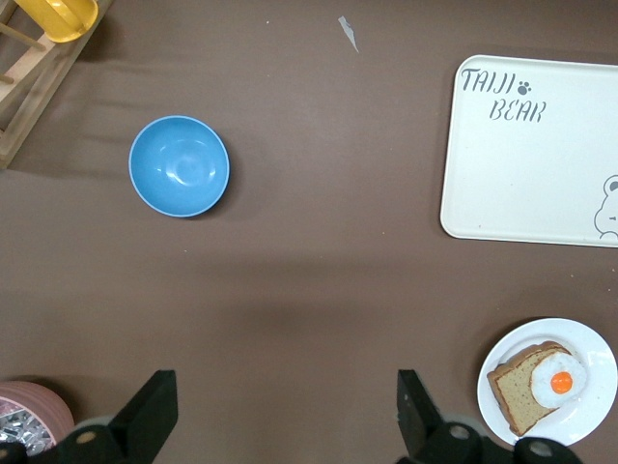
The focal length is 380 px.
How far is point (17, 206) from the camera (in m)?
0.557
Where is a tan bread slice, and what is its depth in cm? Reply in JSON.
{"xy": [509, 381], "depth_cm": 57.5}
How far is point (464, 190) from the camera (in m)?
0.567
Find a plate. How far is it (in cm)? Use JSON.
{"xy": [580, 416], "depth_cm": 60.3}
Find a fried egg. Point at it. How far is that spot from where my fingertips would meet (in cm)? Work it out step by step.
Where the fingertips would meet: at (288, 377), depth ≈ 16.4 cm
Fried egg: at (558, 377), depth ≈ 57.3 cm
Forward = object depth − fingertip depth = 57.3 − 16.4 = 40.9 cm
Right of the fingertips ≈ 39.2 cm
Down from the fingertips ≈ 15.6 cm
Straight-line distance = √(forward² + right² + down²) = √(40.9² + 39.2² + 15.6²) = 58.8 cm
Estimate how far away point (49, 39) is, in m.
0.472
